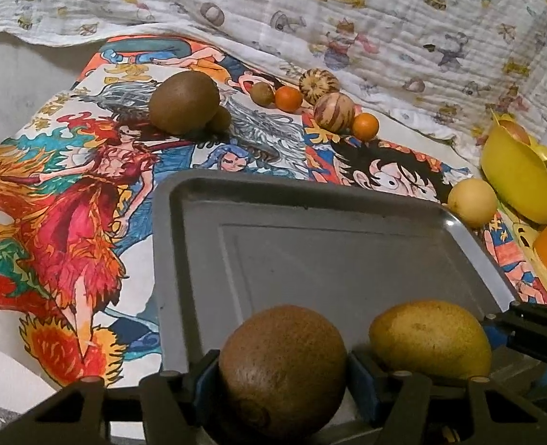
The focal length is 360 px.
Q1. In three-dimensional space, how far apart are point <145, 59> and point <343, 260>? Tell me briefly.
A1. distance from point <145, 59> to point <343, 260> is roughly 34.9 cm

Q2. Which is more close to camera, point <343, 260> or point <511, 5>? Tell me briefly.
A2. Point <343, 260> and point <511, 5> differ in depth, and the closer of them is point <343, 260>.

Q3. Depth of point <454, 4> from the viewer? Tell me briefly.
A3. Point <454, 4> is at a depth of 39.4 cm.

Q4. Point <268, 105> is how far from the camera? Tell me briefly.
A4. In this image, the depth of point <268, 105> is roughly 41.6 cm.

